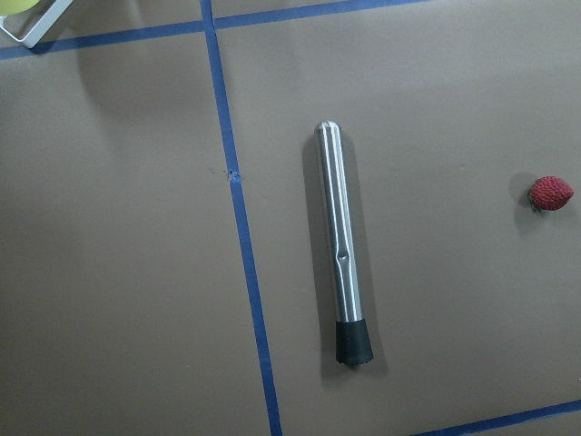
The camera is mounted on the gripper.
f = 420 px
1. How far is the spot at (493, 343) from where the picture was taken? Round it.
roughly 0.39 m
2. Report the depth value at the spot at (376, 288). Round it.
roughly 0.38 m
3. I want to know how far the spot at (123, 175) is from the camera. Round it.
roughly 0.37 m
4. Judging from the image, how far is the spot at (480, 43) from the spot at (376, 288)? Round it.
roughly 0.24 m
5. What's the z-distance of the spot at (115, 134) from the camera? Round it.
roughly 0.36 m
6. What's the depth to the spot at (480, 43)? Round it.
roughly 0.39 m
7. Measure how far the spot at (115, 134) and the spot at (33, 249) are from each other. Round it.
roughly 0.12 m
